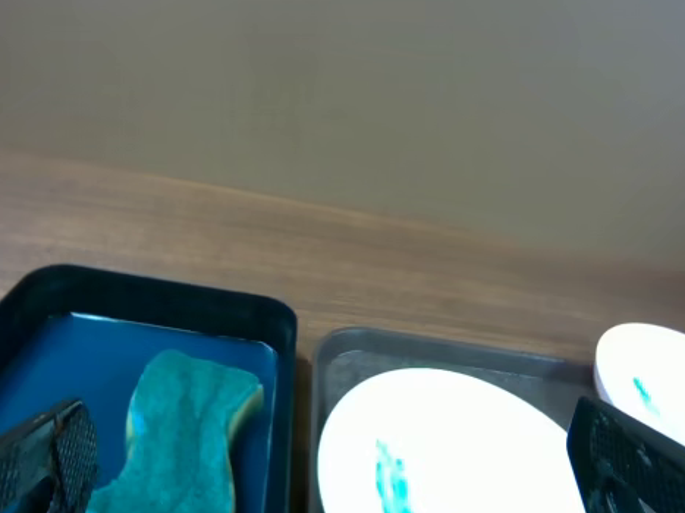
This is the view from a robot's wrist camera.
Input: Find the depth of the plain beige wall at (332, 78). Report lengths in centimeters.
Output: approximately 54.2 centimeters
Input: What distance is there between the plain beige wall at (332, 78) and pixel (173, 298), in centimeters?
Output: approximately 32.9 centimeters
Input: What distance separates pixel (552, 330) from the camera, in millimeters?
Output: approximately 484 millimeters
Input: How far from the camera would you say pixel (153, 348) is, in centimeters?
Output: approximately 33.1 centimeters
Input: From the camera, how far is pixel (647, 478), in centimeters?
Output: approximately 7.3 centimeters
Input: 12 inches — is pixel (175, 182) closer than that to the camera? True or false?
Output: false
